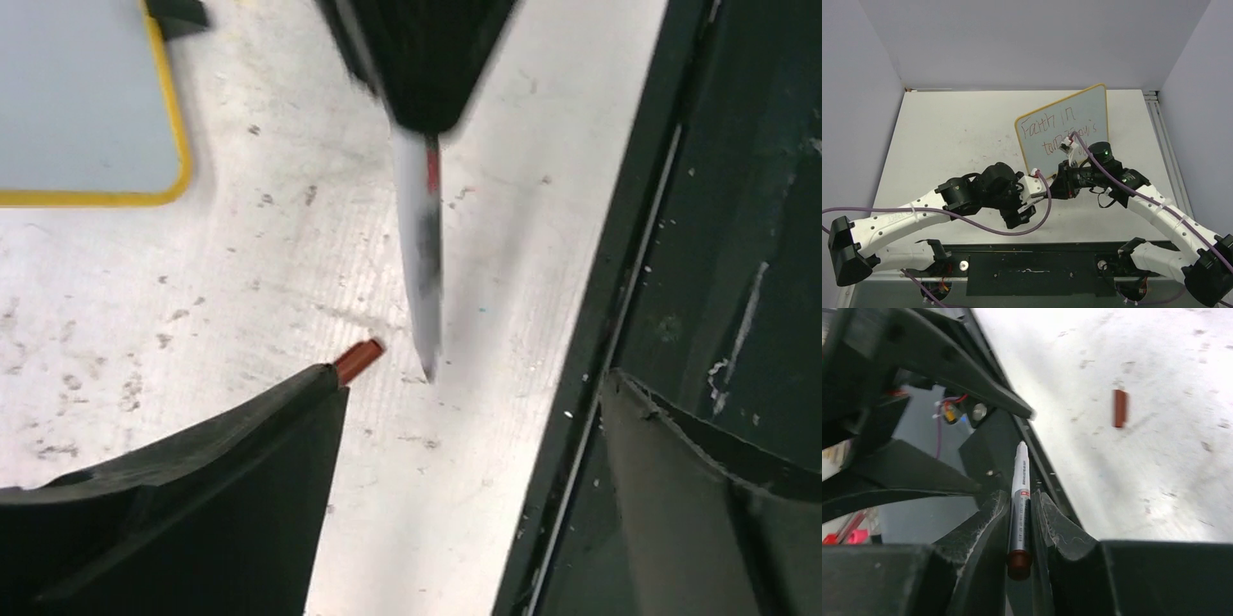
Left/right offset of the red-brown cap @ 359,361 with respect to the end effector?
65 millimetres to the left

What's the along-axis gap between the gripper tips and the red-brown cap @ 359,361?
about 88 millimetres

